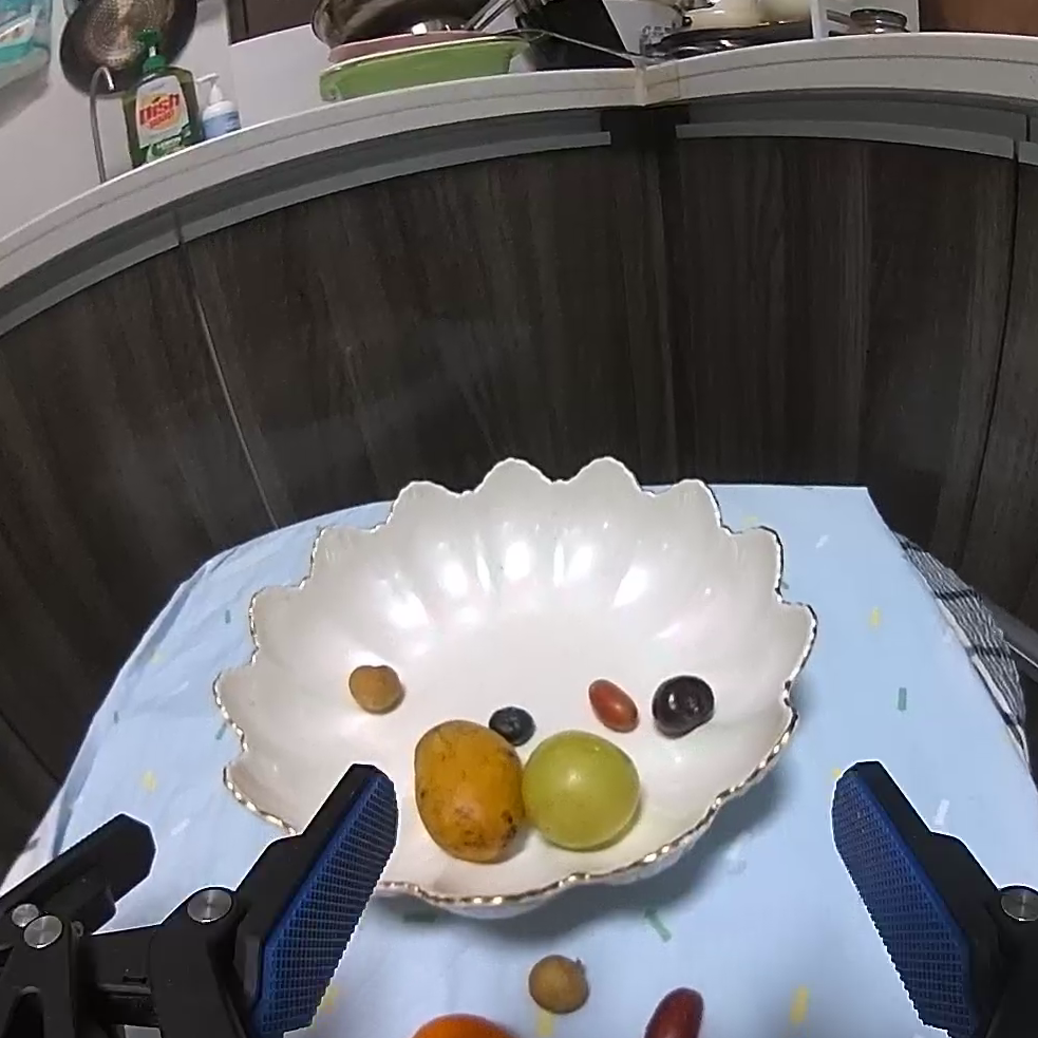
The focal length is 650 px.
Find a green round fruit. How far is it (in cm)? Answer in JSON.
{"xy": [581, 790], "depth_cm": 24.2}
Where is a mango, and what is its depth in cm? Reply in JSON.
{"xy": [468, 790], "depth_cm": 24.9}
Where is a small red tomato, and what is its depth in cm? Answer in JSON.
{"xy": [612, 702], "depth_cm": 31.0}
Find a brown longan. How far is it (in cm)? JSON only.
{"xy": [375, 686], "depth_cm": 32.2}
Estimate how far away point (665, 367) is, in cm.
68.4
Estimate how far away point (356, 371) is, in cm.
52.0
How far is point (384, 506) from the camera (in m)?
0.519
